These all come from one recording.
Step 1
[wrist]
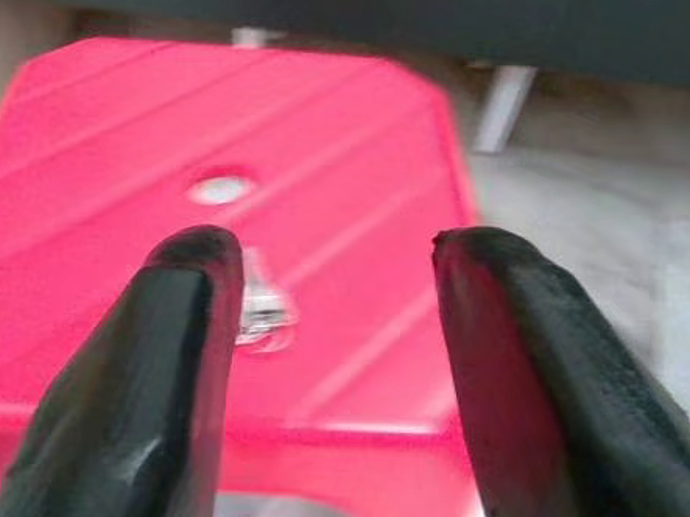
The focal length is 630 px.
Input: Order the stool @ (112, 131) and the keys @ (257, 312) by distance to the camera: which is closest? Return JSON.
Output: {"answer": "keys"}
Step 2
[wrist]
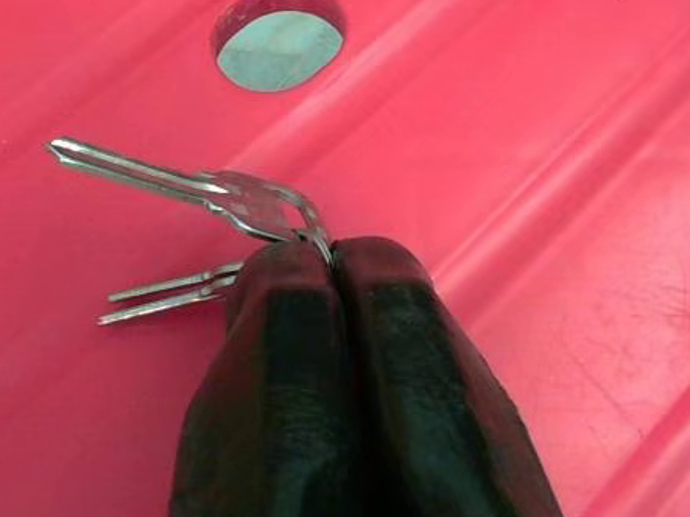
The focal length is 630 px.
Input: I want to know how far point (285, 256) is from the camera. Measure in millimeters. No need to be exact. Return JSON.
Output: {"answer_mm": 84}
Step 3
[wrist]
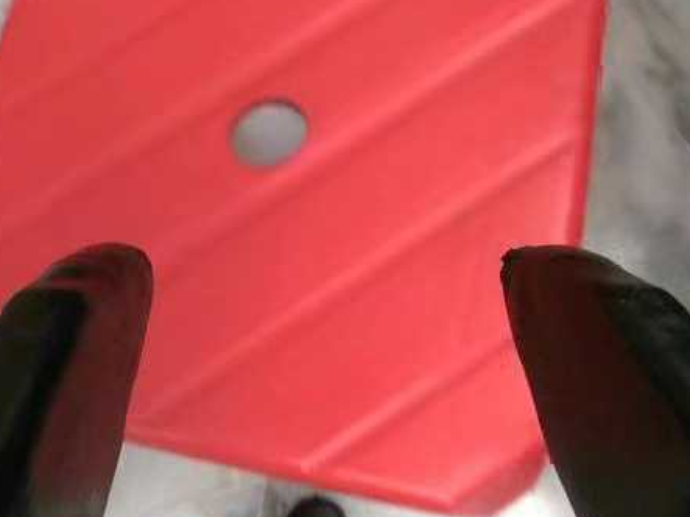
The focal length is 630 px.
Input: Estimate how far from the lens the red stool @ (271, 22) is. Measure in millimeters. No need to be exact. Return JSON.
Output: {"answer_mm": 267}
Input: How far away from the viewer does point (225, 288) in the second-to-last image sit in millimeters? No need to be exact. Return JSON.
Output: {"answer_mm": 108}
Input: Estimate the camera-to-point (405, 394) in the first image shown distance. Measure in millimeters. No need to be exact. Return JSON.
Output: {"answer_mm": 249}
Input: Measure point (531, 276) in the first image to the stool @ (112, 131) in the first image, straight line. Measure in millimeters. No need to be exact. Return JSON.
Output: {"answer_mm": 312}
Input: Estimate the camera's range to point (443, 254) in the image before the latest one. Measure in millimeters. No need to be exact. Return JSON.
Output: {"answer_mm": 115}
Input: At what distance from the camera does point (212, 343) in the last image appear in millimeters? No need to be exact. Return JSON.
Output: {"answer_mm": 236}
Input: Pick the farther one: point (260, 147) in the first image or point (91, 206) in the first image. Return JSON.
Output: {"answer": "point (260, 147) in the first image"}
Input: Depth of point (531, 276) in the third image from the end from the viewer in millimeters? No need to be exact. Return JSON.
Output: {"answer_mm": 74}
